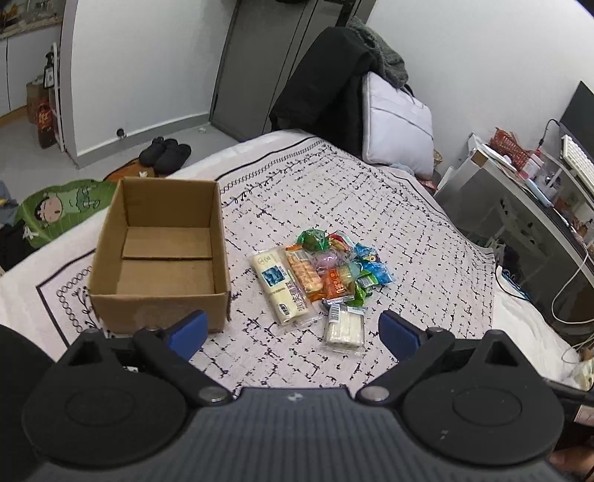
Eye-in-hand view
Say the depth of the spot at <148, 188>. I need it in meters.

Looks like 0.352 meters.

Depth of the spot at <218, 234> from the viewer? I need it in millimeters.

That's 338 millimeters.

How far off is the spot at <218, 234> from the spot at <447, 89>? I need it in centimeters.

Around 104.5 centimeters.

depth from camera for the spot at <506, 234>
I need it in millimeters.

769 millimeters from the camera.

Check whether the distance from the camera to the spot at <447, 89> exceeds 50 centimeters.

Yes

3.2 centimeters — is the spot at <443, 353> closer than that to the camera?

No

